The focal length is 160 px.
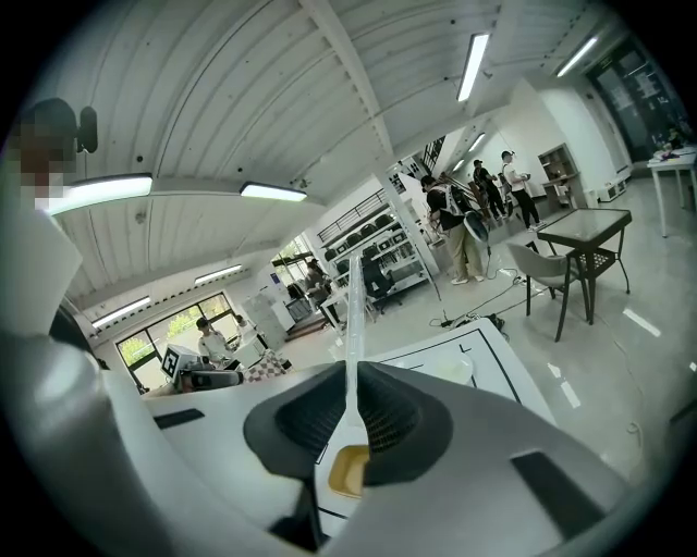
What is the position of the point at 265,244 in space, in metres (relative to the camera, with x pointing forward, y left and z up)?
(4.434, 2.463, 1.082)

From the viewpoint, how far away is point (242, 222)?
9.351 ft

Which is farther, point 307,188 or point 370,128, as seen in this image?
point 307,188

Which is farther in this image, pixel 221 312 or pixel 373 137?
pixel 221 312

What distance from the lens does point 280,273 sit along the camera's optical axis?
19.047 ft

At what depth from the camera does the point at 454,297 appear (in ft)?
7.48

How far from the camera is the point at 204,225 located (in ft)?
7.08

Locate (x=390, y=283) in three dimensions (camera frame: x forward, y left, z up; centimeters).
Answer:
(325.0, -81.6, -4.3)

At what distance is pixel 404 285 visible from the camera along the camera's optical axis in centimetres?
357.5

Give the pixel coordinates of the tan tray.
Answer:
(350, 470)

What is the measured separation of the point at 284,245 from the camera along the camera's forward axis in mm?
4764

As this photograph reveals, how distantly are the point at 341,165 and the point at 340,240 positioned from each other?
5.452 feet

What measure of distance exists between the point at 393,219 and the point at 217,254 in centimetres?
412.1

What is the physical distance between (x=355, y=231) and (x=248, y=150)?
2618 mm

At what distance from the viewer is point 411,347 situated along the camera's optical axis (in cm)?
59.0

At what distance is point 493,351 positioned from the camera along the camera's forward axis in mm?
353

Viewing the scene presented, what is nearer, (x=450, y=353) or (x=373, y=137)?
(x=450, y=353)

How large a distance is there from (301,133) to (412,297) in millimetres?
3368
